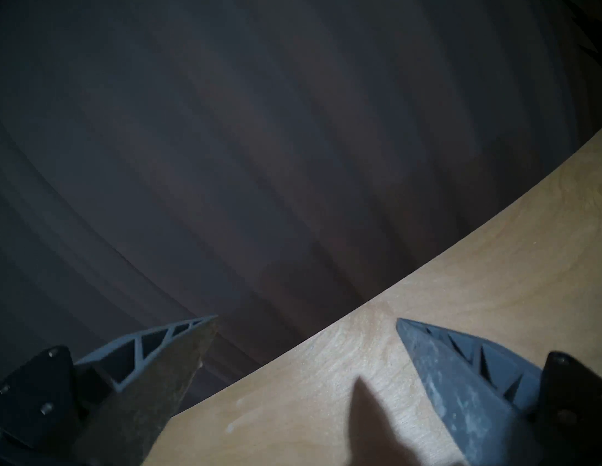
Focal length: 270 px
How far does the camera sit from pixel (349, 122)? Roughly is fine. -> about 66 centimeters
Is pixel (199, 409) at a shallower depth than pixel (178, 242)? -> yes
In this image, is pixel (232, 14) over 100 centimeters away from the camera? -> no
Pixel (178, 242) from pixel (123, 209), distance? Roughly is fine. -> about 17 centimeters
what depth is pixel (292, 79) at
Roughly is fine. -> about 60 centimeters
